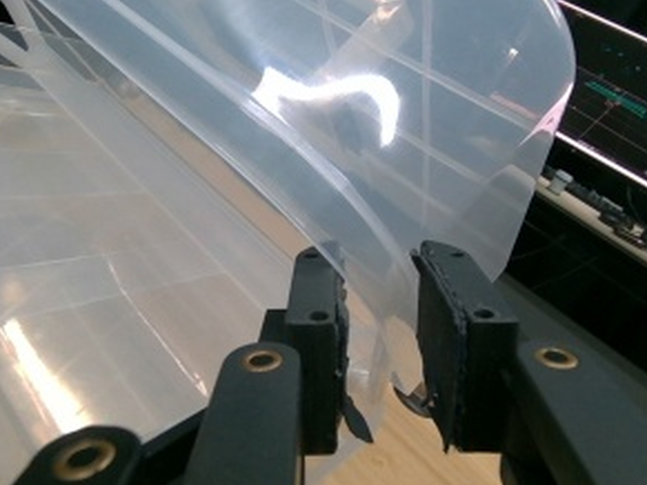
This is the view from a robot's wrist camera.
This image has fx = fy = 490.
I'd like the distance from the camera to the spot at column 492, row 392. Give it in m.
0.074 m

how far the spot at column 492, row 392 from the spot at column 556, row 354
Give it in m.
0.011 m

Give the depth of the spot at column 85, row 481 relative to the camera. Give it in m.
0.052 m

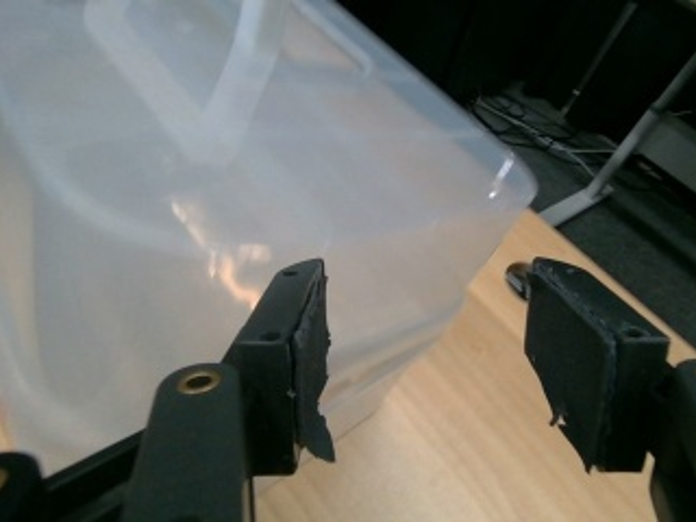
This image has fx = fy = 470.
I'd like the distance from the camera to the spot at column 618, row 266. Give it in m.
1.467 m

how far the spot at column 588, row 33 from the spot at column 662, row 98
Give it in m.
0.634 m

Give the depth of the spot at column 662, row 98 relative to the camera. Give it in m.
1.329 m

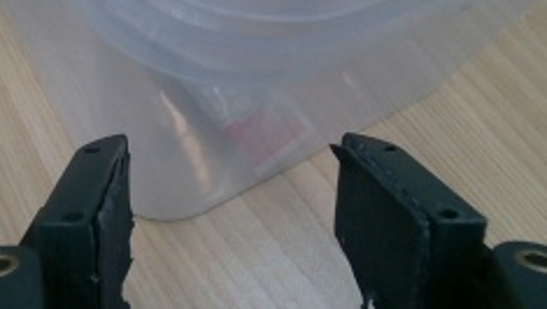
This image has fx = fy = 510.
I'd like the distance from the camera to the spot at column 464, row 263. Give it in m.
0.077 m

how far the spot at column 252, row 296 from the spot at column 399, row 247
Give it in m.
0.096 m

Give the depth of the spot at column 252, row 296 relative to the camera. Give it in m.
0.169 m

